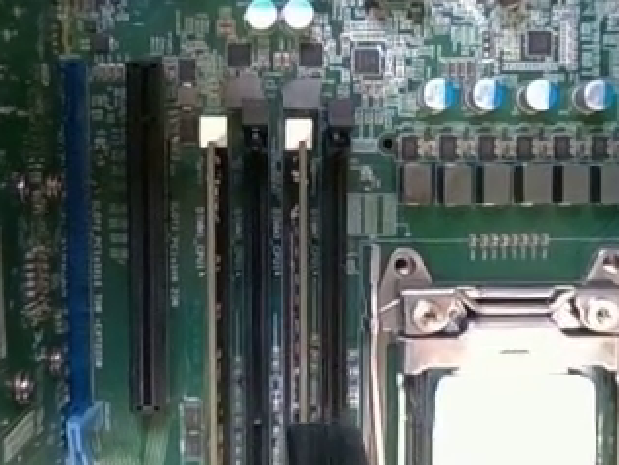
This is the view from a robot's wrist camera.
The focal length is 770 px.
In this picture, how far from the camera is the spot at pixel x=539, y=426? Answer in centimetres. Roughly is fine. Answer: About 21 centimetres.
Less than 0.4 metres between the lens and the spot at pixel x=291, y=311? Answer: yes
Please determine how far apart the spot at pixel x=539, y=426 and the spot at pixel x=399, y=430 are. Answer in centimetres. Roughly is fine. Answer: It's about 4 centimetres.
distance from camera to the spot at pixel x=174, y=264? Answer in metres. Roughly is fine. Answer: Around 0.20 metres.
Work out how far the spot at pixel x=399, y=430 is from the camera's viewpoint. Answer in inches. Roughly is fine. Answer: About 8 inches from the camera.
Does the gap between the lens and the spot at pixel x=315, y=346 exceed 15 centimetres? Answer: yes
